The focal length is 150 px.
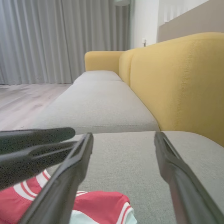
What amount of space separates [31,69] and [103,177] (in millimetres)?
4019

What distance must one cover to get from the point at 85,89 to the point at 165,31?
1010mm

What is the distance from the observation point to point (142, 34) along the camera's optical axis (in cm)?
240.0

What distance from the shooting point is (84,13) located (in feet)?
11.14

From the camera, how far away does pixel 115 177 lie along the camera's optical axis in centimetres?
27.7

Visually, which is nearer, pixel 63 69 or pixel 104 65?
pixel 104 65

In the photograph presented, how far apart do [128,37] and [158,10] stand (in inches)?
80.64

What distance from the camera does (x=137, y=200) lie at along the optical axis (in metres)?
0.23

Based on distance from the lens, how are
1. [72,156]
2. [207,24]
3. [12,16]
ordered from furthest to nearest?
[12,16], [207,24], [72,156]

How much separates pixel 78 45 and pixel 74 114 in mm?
3311

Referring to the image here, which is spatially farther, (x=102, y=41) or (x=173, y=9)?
(x=102, y=41)

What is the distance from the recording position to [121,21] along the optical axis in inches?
136.71

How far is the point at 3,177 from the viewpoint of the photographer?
77 mm

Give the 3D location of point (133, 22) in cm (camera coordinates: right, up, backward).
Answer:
(42.6, 175.5, -312.6)

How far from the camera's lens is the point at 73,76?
148.68 inches

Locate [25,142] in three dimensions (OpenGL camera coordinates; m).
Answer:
(-0.068, -0.024, -0.122)

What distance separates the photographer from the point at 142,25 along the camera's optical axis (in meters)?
2.39
